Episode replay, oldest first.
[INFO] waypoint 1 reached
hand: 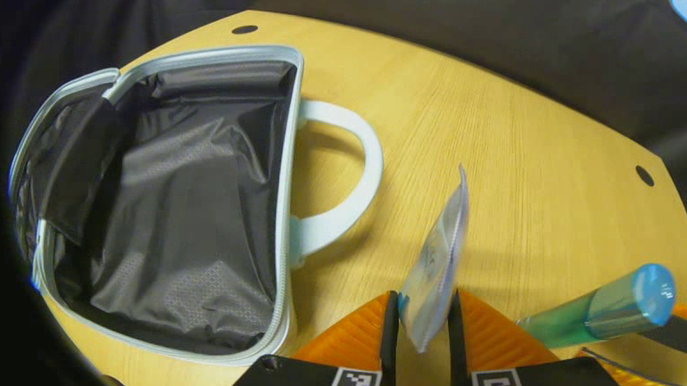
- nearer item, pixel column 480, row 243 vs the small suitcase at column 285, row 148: small suitcase at column 285, row 148
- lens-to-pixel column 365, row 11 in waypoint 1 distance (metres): 0.459
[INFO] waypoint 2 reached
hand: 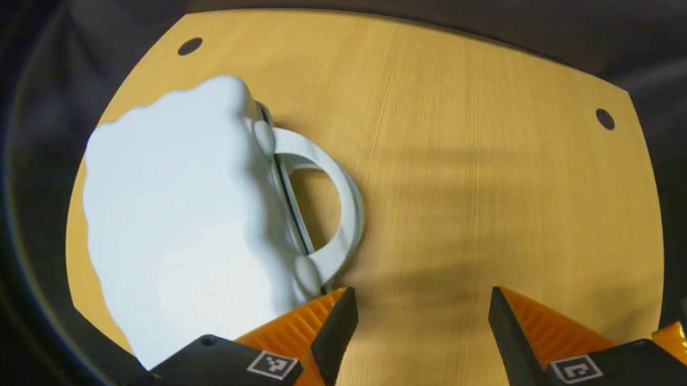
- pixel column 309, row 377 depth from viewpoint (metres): 0.086
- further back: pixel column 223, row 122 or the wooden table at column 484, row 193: wooden table at column 484, row 193
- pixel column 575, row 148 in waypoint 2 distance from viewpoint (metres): 0.353
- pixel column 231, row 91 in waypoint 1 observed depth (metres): 0.286
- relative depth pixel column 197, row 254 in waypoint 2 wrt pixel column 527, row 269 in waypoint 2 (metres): -0.092
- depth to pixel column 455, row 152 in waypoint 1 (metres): 0.293
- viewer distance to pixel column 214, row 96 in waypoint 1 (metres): 0.288
